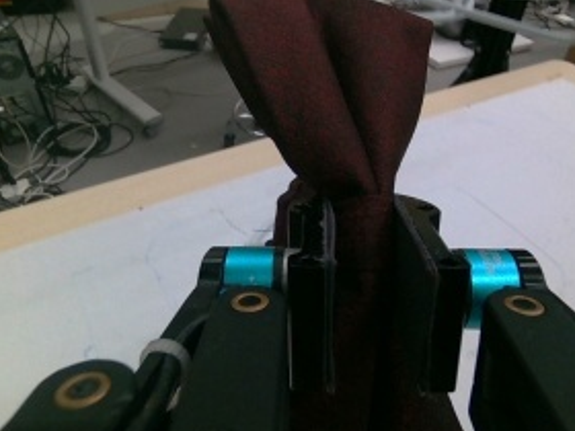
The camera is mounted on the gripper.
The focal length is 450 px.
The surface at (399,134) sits 10.5 centimeters from the camera.
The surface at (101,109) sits 174.0 centimeters from the camera.
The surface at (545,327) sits 6.3 centimeters from the camera.
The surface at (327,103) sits 9.4 centimeters from the camera.
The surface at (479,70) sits 151.5 centimeters from the camera.
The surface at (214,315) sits 6.9 centimeters from the camera.
